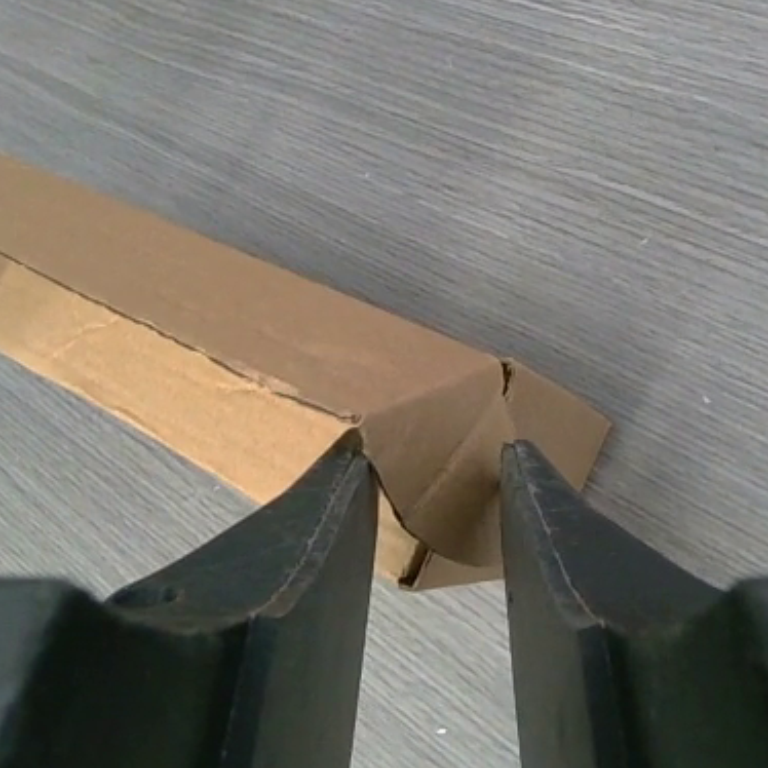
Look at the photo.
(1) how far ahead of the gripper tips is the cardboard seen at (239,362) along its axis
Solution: 1.2 cm from the fingertips.
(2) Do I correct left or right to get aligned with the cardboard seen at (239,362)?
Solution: The cardboard seen at (239,362)? left.
